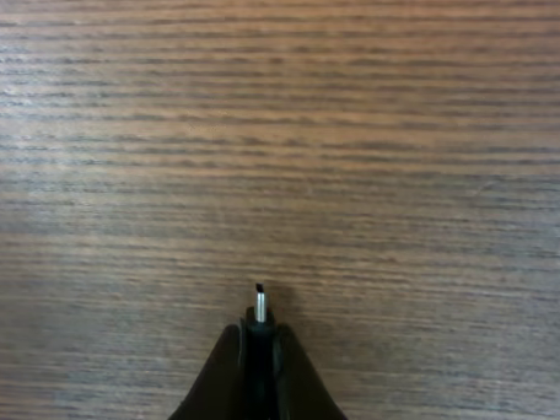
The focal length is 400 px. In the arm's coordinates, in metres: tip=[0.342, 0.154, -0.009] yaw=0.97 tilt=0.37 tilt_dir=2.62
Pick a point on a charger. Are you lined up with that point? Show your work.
Charger: at (258, 308)
Spot straight below the gripper: (259, 335)
Gap right in the image ≈ 0.000 m
Gap up in the image ≈ 0.009 m
Image right, in the arm's axes = (cos(yaw), sin(yaw)) = (cos(0.97), sin(0.97)) = (0.565, 0.825)
Image up, in the arm's axes = (-sin(yaw), cos(yaw)) = (-0.825, 0.565)
Move = gap right × image right + gap up × image up = 0.000 × (0.565, 0.825) + 0.009 × (-0.825, 0.565) = (-0.007, 0.005) m
Goal = tip + move = (0.342, 0.154) + (-0.007, 0.005) = (0.335, 0.159) m
Distance to move = √((-0.007)² + 0.005²) = 0.009 m
Lined up (within 0.02 m)? 0.009 < 0.02, so yes
